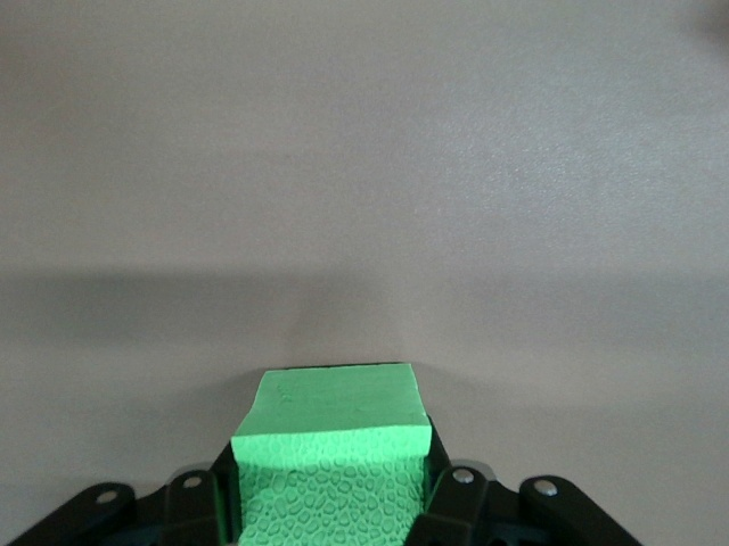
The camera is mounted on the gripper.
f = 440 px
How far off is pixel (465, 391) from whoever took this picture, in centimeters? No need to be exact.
Somewhere near 19 cm.

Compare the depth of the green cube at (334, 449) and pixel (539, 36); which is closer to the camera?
Pretty sure it's the green cube at (334, 449).

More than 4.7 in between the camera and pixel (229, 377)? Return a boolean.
true

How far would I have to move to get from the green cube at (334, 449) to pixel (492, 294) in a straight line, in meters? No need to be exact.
0.10 m or so.

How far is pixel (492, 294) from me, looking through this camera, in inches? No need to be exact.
Estimated at 7 in.

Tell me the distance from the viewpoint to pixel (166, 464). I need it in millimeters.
191 mm or so.

